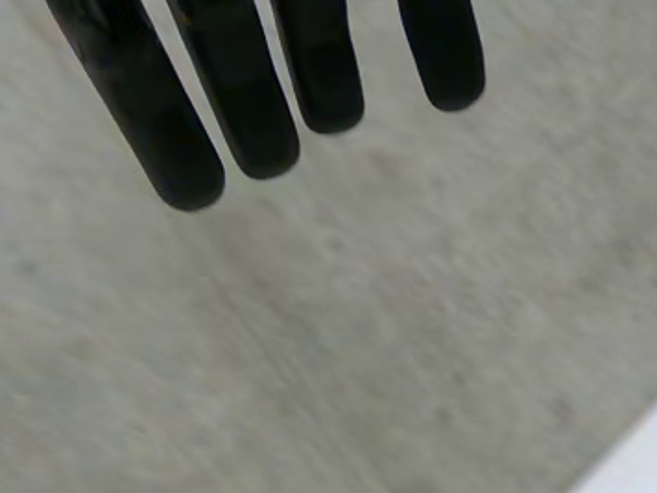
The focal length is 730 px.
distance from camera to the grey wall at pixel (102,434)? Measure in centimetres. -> About 65.2cm
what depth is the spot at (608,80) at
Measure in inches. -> About 31.3in
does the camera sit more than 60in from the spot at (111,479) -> Nope
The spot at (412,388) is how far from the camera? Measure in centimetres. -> About 70.3cm
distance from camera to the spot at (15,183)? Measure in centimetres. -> About 67.4cm
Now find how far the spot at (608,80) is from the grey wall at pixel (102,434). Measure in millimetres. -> About 638mm
